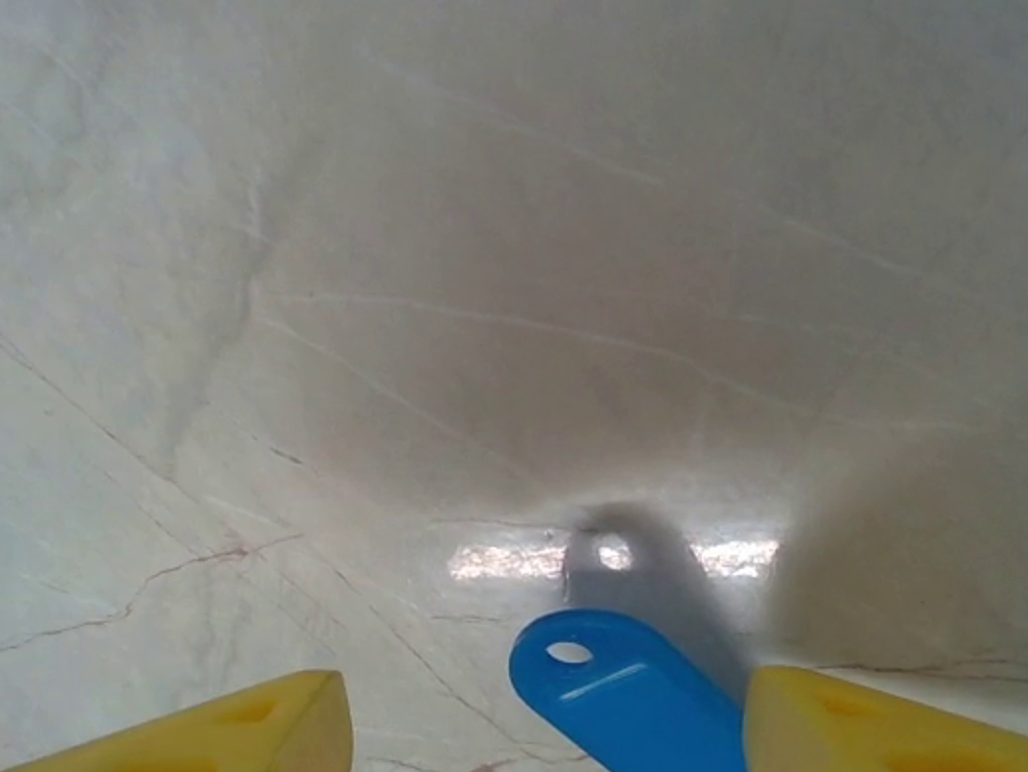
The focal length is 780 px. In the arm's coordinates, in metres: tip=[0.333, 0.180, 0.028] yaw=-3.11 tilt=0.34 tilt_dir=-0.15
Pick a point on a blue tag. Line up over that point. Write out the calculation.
Blue tag: pixel (595, 671)
Where the gripper would land: (556, 683)
Error right in the picture ≈ 0.005 m
Error up in the picture ≈ 0.002 m
Picture right, in the arm's axes = (cos(yaw), sin(yaw)) = (cos(-3.11), sin(-3.11)) = (-1.000, -0.032)
Picture up, in the arm's axes = (-sin(yaw), cos(yaw)) = (0.032, -1.000)
Move = error right × picture right + error up × picture up = 0.005 × (-1.000, -0.032) + 0.002 × (0.032, -1.000) = (-0.005, -0.002) m
Target = tip + move = (0.333, 0.180) + (-0.005, -0.002) = (0.328, 0.178) m
Length of the move = √((-0.005)² + (-0.002)²) = 0.005 m
Lined up to begin with (within 0.02 m)? 0.005 < 0.02, so yes
